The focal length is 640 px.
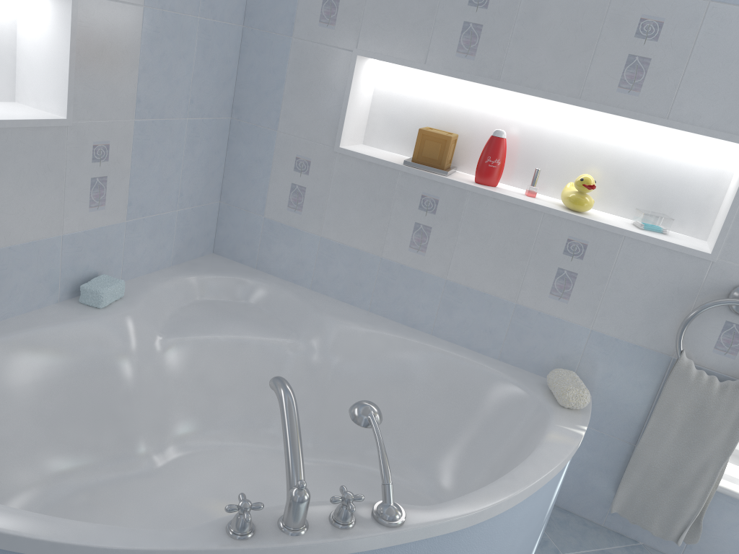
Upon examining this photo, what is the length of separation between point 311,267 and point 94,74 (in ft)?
3.30

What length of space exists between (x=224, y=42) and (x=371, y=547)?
1.75 m

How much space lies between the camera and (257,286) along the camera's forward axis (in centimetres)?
245

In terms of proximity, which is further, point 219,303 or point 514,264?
point 219,303

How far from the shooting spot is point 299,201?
7.88 feet

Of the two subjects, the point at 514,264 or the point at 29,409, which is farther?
the point at 514,264

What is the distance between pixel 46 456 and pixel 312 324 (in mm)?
915

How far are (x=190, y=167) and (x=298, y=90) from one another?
1.57ft

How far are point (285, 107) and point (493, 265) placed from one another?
0.95 m

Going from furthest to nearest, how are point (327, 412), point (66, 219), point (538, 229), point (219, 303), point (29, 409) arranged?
point (219, 303) > point (327, 412) > point (538, 229) > point (66, 219) > point (29, 409)

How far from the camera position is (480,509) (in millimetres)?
1453

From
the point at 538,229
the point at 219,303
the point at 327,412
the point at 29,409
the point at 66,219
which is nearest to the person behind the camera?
the point at 29,409

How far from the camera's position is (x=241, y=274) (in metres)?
2.47

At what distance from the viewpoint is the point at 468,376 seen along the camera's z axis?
7.17ft

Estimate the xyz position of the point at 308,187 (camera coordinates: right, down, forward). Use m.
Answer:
(-0.23, -0.33, 2.37)

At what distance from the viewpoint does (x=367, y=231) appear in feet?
7.60

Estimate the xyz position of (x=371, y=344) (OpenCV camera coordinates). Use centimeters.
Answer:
(1, 24, 224)

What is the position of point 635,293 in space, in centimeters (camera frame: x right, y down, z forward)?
(83, 5, 199)

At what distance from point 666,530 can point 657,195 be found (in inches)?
42.4

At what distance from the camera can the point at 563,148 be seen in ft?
7.09

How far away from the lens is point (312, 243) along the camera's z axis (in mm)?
2421

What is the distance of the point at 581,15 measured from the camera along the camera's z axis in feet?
6.14
